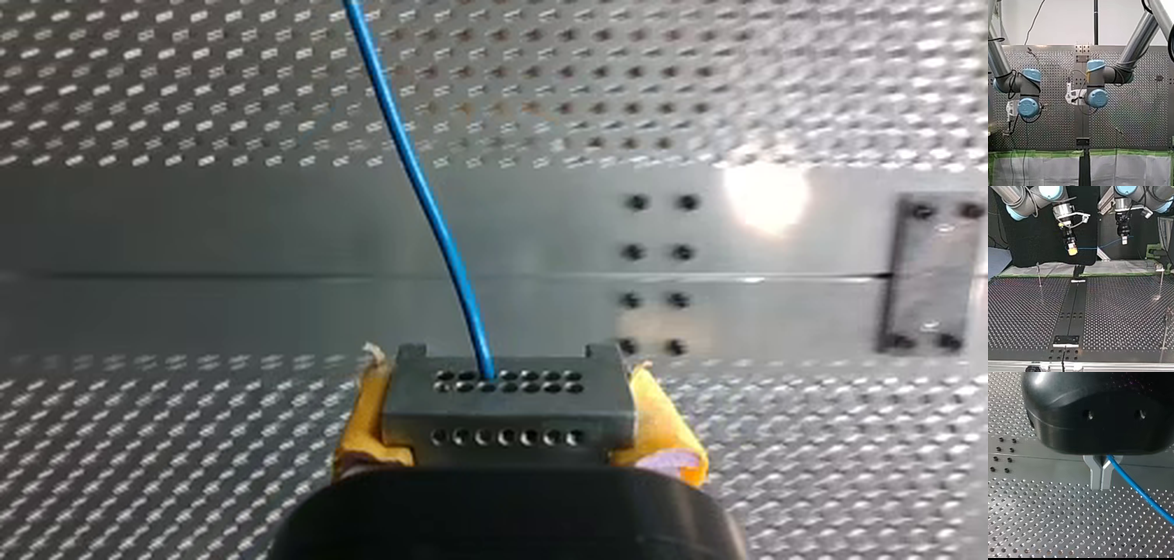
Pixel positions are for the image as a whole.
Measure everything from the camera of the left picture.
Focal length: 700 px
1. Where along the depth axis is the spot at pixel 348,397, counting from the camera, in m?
0.453m
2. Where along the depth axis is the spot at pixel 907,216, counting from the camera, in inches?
16.6in
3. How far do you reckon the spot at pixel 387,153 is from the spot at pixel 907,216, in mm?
314mm
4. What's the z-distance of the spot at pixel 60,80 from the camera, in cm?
41.1cm
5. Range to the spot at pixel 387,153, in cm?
41.9cm
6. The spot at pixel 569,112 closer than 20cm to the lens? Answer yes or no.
no
